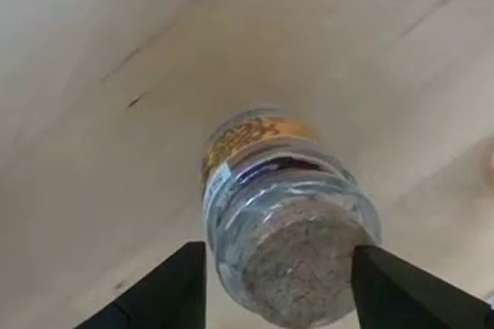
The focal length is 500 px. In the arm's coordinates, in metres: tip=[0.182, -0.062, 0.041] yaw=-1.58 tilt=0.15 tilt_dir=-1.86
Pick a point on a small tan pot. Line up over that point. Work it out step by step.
Small tan pot: at (283, 211)
Spot straight below the gripper: (268, 266)
Offset right in the image ≈ 0.003 m
Offset up in the image ≈ 0.014 m
Image right, in the arm's axes = (cos(yaw), sin(yaw)) = (cos(-1.58), sin(-1.58)) = (-0.009, -1.000)
Image up, in the arm's axes = (-sin(yaw), cos(yaw)) = (1.000, -0.009)
Move = offset right · image right + offset up · image up = 0.003 · (-0.009, -1.000) + 0.014 · (1.000, -0.009) = (0.014, -0.003) m
Target = tip + move = (0.182, -0.062) + (0.014, -0.003) = (0.196, -0.065) m
Length of the move = √(0.014² + (-0.003)²) = 0.014 m
Lined up before moving (within 0.02 m)? 0.014 < 0.02, so yes
